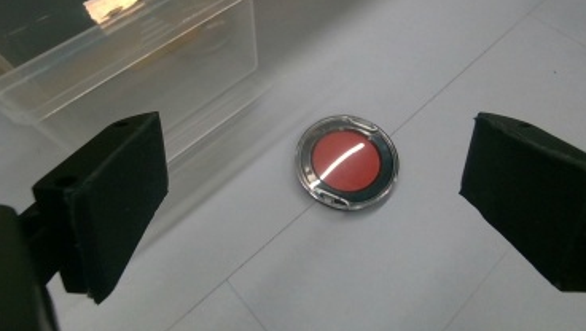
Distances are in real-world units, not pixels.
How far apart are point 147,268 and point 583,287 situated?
18.2 centimetres

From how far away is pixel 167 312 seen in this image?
0.18m

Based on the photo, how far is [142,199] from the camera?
0.274 ft

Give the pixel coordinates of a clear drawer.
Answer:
(115, 56)

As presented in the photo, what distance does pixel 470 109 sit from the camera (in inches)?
9.22

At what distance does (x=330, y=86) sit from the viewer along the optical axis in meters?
0.24

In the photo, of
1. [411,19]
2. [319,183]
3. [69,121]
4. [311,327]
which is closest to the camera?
[311,327]

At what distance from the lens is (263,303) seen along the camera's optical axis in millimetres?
179

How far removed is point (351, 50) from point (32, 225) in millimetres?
235

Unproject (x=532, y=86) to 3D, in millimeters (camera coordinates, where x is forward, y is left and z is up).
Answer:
(244, -171, 56)

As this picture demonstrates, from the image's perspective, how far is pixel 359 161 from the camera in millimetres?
208

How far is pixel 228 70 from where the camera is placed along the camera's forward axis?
0.25 meters

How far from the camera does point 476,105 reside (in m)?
0.24

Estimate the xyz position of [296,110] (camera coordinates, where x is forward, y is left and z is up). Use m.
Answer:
(0.232, -0.003, 0.037)

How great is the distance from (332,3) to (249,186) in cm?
17.2

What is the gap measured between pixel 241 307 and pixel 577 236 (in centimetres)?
15.0

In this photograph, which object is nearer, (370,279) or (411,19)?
(370,279)

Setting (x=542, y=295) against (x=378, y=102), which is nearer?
(x=542, y=295)
